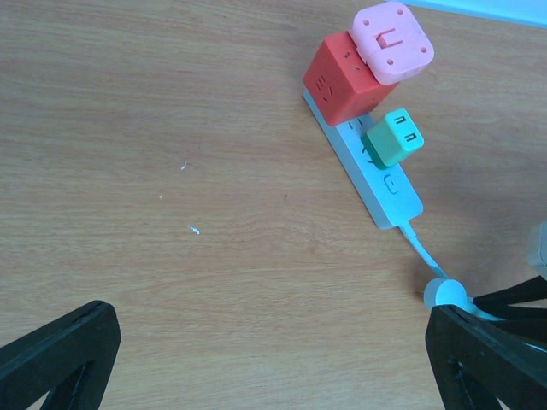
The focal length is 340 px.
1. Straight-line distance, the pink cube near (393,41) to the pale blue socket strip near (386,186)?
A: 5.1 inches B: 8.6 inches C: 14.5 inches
A: 5.1 inches
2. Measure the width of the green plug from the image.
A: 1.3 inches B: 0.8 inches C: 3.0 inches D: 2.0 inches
D: 2.0 inches
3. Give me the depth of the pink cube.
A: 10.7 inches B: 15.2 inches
A: 10.7 inches
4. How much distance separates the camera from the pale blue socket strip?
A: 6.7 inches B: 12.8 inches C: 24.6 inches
B: 12.8 inches
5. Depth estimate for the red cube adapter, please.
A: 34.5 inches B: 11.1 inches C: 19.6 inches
B: 11.1 inches
